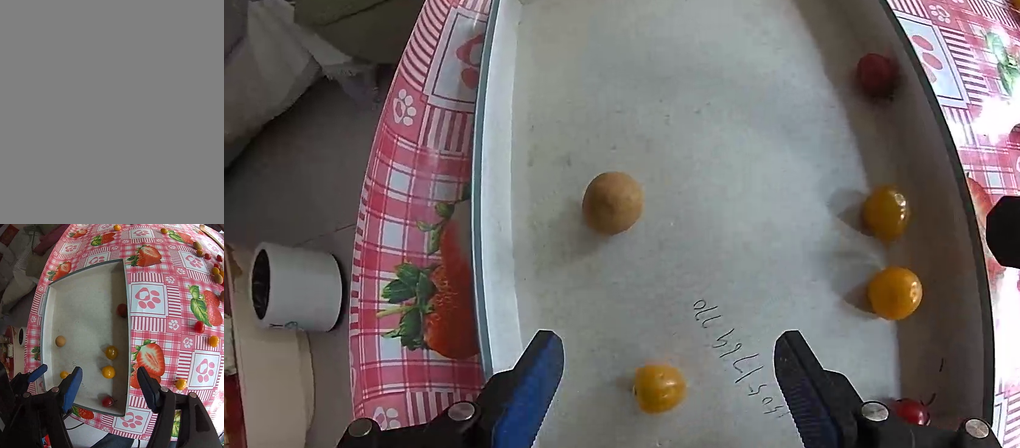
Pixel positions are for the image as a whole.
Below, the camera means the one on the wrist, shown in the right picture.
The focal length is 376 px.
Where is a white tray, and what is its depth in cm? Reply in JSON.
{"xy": [494, 127], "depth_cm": 16.1}
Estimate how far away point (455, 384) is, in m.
0.154
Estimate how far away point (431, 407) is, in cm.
14.5
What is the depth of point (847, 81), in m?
0.173
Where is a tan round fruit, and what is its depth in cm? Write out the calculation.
Location: (612, 202)
Opposite edges: (582, 203), (644, 203)
Size in pixels = 644 - 582 = 62 px
Physical size ≈ 2.5 cm
Depth = focal length · physical size / size in pixels = 376 · 2.5 / 62 = 15.2 cm
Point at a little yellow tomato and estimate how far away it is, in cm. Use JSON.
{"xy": [659, 388], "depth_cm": 13.5}
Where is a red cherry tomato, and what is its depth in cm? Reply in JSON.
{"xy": [912, 412], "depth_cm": 12.7}
